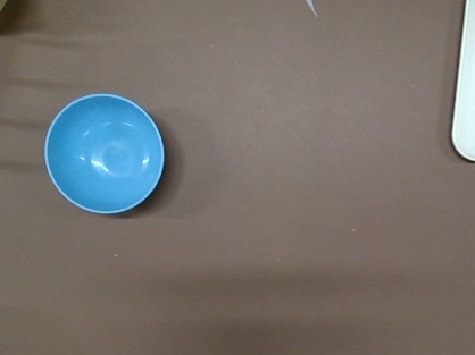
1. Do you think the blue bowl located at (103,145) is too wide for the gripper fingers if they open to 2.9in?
yes
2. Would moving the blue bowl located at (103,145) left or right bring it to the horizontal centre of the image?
right
